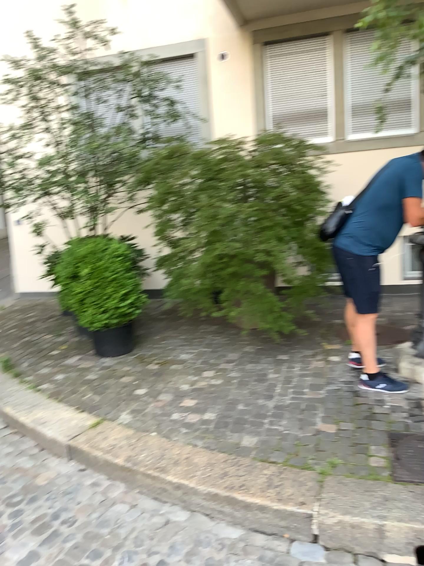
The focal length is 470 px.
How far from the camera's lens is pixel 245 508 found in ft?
7.43

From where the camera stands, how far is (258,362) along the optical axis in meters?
3.87

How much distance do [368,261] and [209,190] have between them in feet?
5.22

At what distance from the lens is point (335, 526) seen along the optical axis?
2.09 metres

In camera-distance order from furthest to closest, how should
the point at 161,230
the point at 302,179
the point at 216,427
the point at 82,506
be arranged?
the point at 161,230
the point at 302,179
the point at 216,427
the point at 82,506

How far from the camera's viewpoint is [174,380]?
11.9ft

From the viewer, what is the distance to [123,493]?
2.51m

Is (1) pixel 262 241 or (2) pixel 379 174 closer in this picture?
(2) pixel 379 174

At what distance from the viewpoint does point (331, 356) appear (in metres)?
3.84

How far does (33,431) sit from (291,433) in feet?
5.56

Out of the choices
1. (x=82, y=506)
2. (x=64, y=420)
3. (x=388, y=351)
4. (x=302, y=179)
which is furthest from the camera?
(x=302, y=179)

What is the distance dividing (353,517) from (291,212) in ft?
8.57

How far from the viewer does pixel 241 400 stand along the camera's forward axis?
10.5 ft

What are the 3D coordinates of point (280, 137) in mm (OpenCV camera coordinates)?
(613, -1306, 4277)

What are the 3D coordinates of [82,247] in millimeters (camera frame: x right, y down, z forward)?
(-1142, -293, 4109)

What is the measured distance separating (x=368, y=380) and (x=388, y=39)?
2.08 meters

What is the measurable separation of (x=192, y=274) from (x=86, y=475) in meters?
2.05

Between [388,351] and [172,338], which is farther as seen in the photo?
[172,338]

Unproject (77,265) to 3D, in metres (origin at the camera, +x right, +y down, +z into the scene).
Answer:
(-1.17, -0.14, 4.06)

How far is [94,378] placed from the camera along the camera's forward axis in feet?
12.4

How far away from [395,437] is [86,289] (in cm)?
264

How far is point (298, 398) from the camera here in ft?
10.4

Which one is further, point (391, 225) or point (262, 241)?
point (262, 241)
